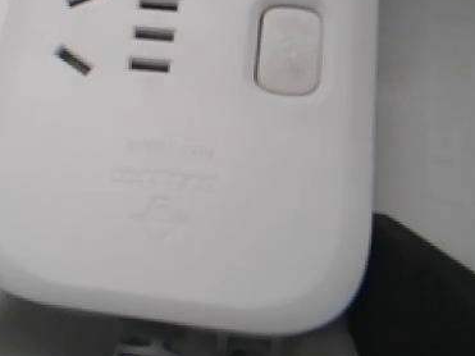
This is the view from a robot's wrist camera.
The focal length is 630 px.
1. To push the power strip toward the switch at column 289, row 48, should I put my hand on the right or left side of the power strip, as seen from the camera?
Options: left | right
left
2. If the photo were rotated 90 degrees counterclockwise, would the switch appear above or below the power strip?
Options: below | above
above
